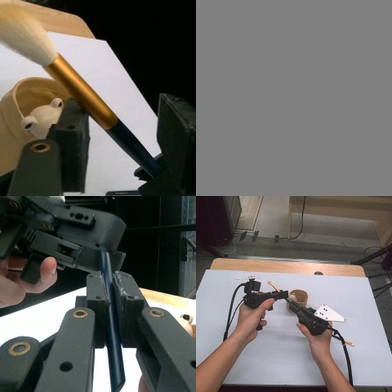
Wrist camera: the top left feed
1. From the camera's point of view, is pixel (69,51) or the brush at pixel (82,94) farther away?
pixel (69,51)
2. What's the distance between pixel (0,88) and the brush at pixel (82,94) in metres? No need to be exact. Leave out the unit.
0.24
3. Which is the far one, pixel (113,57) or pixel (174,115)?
pixel (113,57)
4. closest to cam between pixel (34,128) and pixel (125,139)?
pixel (125,139)
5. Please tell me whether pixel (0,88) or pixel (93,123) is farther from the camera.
pixel (93,123)
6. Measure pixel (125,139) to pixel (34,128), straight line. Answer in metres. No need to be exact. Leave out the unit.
0.09
